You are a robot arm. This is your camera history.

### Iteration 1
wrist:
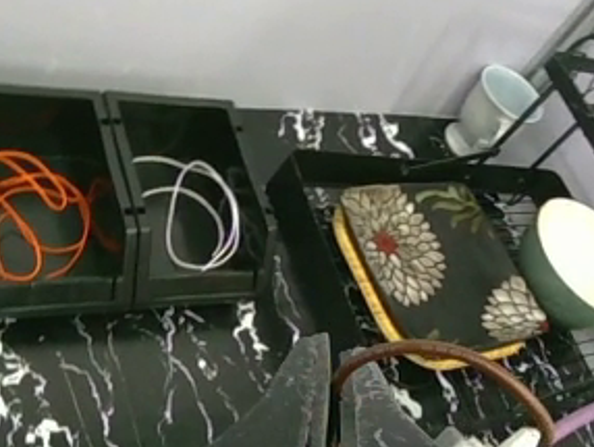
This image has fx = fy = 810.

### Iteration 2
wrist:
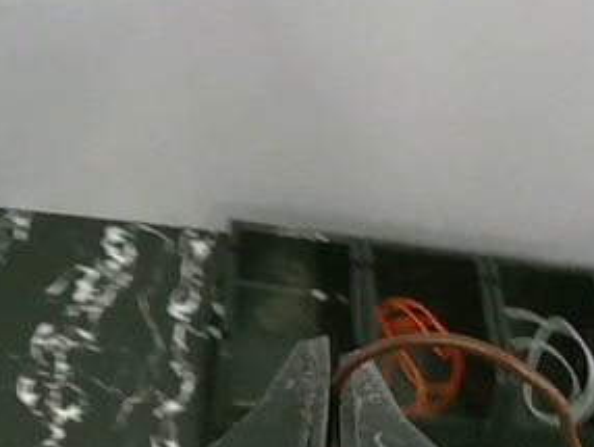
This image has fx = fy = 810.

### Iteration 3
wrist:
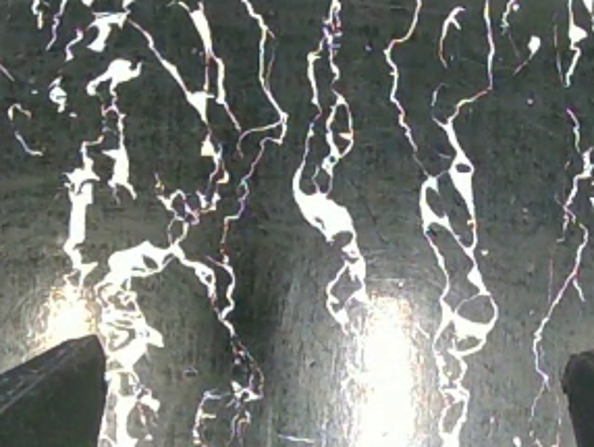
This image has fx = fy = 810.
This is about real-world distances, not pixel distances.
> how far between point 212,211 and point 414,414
12.1cm
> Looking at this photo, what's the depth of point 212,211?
34.0cm
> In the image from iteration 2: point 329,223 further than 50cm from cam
yep
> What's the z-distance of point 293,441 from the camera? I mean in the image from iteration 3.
33.5cm
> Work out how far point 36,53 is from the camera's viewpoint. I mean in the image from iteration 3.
34.0cm
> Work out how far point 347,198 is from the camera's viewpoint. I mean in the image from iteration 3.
34.6cm
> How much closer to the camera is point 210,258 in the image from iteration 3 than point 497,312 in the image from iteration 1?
46.2cm
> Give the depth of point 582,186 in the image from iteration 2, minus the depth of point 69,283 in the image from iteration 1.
16.5cm
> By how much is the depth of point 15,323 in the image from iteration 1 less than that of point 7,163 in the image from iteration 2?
11.6cm
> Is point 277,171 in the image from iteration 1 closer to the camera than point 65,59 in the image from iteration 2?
nope
